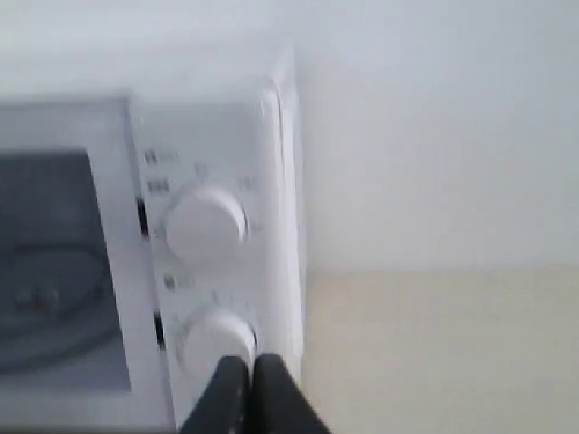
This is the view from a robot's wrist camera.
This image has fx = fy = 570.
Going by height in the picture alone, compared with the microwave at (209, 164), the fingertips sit lower.
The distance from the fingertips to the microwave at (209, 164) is 220 millimeters.
